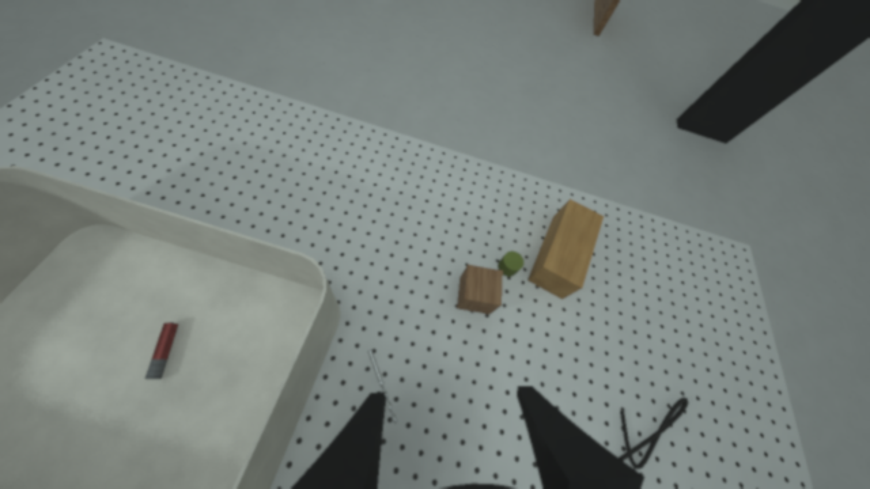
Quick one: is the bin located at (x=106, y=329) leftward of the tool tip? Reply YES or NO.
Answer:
YES
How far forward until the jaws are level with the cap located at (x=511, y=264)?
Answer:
19.0 centimetres
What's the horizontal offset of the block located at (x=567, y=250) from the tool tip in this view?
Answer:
Right 13.9 centimetres
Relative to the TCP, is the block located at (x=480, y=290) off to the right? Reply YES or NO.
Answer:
YES
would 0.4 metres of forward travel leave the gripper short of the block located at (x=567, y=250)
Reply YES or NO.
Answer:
NO
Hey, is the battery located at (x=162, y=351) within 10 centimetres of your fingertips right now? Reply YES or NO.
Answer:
NO
